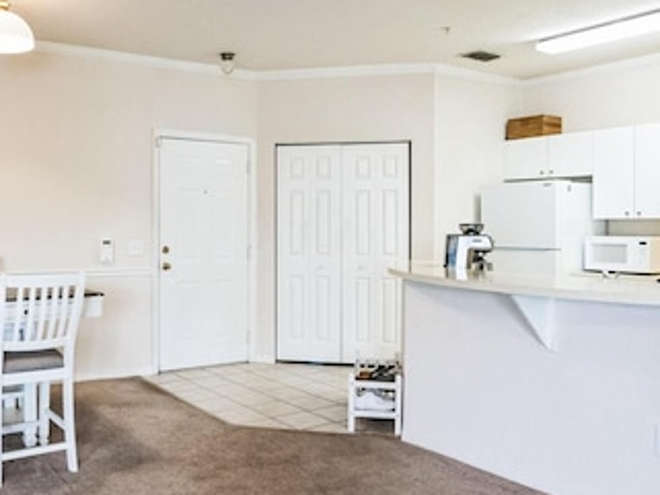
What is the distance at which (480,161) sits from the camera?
244 inches

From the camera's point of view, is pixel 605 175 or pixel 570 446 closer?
pixel 570 446

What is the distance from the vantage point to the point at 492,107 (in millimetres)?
6330

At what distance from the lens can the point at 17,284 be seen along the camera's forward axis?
300 cm

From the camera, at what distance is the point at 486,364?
12.0ft

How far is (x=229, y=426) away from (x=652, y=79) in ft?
14.4

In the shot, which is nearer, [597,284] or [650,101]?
[597,284]

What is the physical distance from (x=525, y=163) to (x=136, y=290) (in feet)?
11.8

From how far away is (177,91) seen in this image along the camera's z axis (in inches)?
216

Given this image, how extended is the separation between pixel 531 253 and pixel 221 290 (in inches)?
102

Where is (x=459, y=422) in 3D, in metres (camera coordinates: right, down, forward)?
(0.67, 0.95, 3.79)

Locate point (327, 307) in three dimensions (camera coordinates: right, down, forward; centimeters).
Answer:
(-5, 53, 599)

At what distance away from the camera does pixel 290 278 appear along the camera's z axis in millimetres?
6009

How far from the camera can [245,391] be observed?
4.99 meters

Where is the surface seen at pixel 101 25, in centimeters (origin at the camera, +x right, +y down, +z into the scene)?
(-160, -156, 441)

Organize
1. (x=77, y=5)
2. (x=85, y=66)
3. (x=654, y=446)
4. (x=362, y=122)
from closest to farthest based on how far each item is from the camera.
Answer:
(x=654, y=446)
(x=77, y=5)
(x=85, y=66)
(x=362, y=122)

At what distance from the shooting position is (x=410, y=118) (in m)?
5.87

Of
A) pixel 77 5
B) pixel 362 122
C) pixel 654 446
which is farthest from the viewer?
pixel 362 122

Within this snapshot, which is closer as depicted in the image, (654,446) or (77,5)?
(654,446)

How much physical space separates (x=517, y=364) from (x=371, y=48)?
2834mm

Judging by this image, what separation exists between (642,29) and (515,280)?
8.28 ft

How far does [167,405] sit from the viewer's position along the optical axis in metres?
4.49

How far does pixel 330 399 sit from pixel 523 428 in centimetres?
168
